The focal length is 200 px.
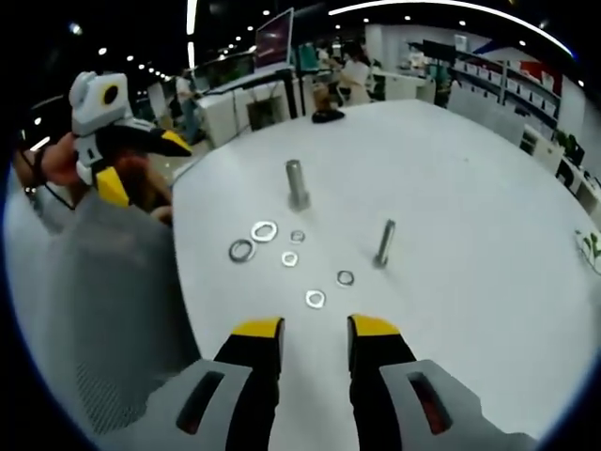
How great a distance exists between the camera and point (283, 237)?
243 millimetres

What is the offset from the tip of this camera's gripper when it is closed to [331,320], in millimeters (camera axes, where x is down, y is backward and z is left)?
(21, -42, -17)

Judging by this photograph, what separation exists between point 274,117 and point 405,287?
96.11 inches

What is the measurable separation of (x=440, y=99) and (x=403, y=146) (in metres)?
3.464

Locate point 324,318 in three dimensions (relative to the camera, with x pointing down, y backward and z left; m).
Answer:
(0.081, -0.171, -0.015)

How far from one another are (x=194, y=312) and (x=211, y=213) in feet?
0.539

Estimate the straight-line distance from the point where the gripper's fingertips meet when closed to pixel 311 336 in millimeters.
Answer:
48

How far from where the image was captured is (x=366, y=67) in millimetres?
1466

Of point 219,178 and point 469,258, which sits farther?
point 219,178

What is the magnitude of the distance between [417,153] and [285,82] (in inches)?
25.47

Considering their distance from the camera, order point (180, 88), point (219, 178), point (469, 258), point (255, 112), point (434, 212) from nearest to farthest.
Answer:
point (469, 258), point (434, 212), point (219, 178), point (255, 112), point (180, 88)

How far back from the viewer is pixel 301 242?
0.234 metres

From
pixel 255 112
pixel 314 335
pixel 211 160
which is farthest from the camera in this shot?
pixel 255 112

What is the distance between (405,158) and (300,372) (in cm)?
39.2

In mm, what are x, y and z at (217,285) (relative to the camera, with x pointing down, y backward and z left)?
(63, -205, 103)

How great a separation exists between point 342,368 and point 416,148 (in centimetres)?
44.1

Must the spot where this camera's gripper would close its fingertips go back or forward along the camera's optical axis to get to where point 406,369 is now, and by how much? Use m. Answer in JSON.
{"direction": "back", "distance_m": 0.074}

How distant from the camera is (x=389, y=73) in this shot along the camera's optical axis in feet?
7.242

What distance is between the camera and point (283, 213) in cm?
27.3

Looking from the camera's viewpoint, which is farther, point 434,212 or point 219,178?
point 219,178

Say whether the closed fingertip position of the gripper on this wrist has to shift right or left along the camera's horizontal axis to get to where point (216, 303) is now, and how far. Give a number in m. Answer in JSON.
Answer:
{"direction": "left", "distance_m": 0.103}

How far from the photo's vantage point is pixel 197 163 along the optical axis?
450 millimetres

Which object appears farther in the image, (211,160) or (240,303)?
(211,160)

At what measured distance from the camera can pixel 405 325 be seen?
0.501 ft

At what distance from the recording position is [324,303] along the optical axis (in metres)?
0.180

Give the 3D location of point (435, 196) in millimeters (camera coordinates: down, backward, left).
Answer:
(-51, -263, -199)

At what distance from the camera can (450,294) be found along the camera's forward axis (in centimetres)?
16.2
